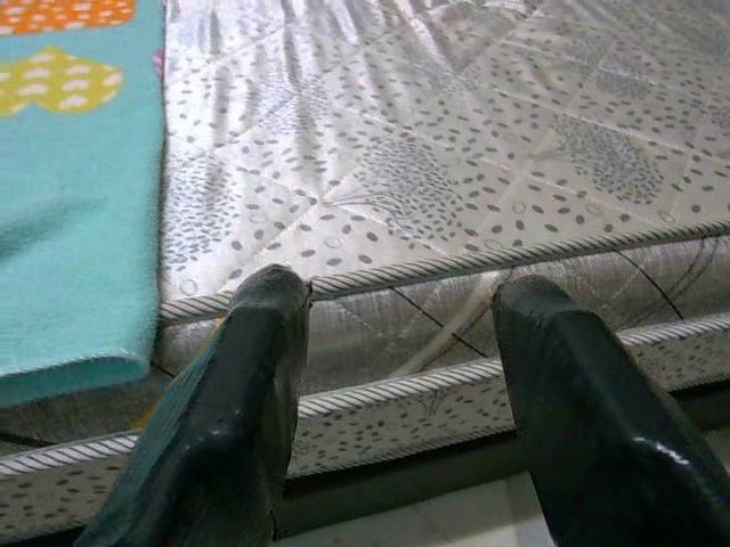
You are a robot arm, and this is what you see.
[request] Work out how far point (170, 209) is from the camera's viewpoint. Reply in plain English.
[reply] In camera coordinates, point (170, 209) has a depth of 29.1cm.
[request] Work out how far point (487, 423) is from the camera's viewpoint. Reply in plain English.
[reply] In camera coordinates, point (487, 423) has a depth of 38.1cm.
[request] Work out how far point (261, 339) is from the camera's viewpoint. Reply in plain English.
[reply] In camera coordinates, point (261, 339) has a depth of 6.9cm.
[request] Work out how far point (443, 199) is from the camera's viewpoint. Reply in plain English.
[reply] In camera coordinates, point (443, 199) has a depth of 30.6cm.
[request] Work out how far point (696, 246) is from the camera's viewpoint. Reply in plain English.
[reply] In camera coordinates, point (696, 246) has a depth of 29.7cm.
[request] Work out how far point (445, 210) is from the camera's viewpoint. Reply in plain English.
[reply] In camera coordinates, point (445, 210) has a depth of 30.0cm.
